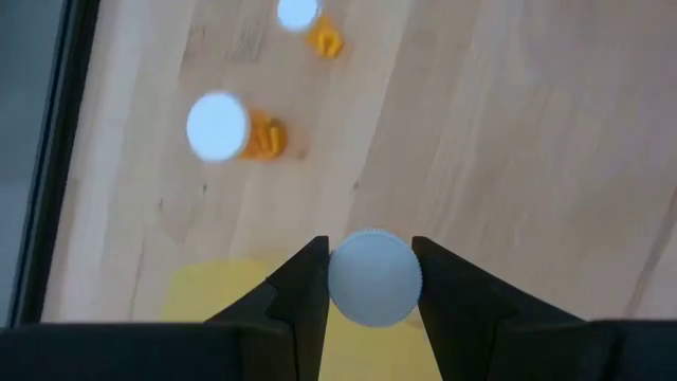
**How wide does the small bottle at pixel (231, 131) measure in cm? Roughly is fine. Number only.**
4

